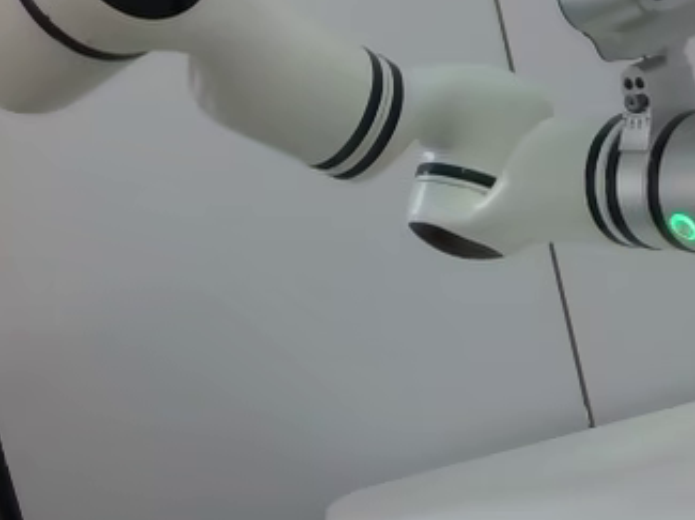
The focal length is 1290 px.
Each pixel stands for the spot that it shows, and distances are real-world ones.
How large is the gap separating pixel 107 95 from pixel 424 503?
13.04 inches

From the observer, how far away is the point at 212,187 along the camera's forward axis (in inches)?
34.02

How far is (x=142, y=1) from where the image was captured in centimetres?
48.3

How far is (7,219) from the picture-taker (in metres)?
0.86

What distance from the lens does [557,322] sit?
0.89m

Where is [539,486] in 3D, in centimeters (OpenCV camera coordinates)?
(11.8, 14.0, 79.1)

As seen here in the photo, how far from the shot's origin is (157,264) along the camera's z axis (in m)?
0.86

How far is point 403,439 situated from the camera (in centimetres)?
88.2

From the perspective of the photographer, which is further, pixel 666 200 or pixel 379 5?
pixel 379 5

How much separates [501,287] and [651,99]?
38.1cm

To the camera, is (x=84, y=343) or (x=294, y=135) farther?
(x=84, y=343)

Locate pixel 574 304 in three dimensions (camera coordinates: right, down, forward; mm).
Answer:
(158, 32, 896)

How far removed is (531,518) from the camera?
739mm

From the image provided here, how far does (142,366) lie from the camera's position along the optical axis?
2.851ft

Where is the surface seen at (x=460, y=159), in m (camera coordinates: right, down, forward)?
(0.052, -0.047, 0.599)

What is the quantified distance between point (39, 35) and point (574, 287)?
0.50 meters

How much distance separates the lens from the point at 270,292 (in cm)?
87.0

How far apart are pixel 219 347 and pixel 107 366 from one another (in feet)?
0.23

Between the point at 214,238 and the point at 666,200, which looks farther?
the point at 214,238

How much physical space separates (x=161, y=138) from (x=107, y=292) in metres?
0.11
